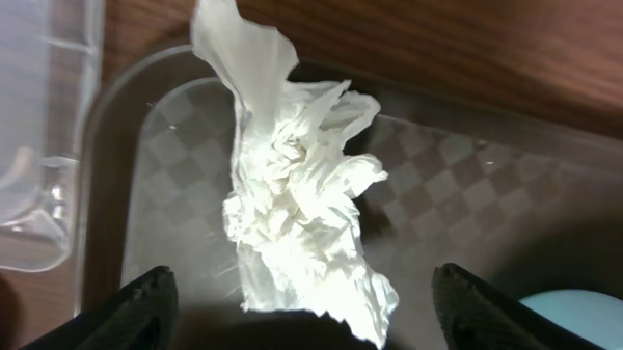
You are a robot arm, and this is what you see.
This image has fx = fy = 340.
Determine the axial distance between the fingertips and the tissue at [292, 225]. No need to be exact. Don't use digits.
=> thirty-one millimetres
I need to line up with the tissue at [292, 225]. How far sideways? No need to be exact. Don't use digits.
=> three millimetres to the left
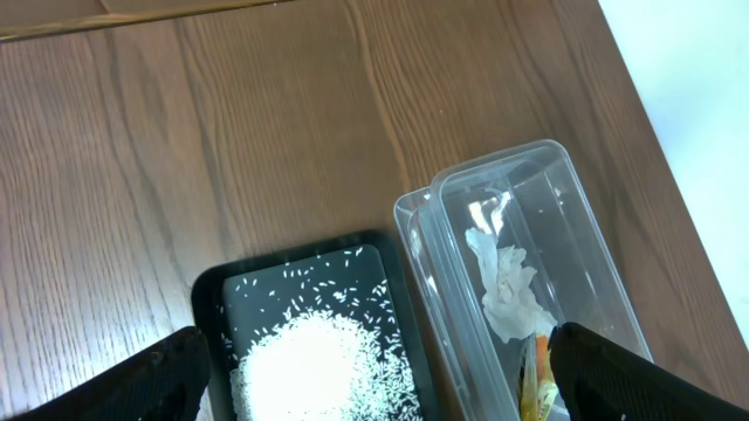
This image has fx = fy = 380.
Determine the axial distance between the fingertips and the shallow black rectangular tray at [208, 302]. No need to be exact. Don't use digits.
=> two hundred thirteen millimetres
I need to line up with the shallow black rectangular tray at [208, 302]. How far sideways? No need to be exact. Don't use digits.
=> one hundred fifty-nine millimetres to the left
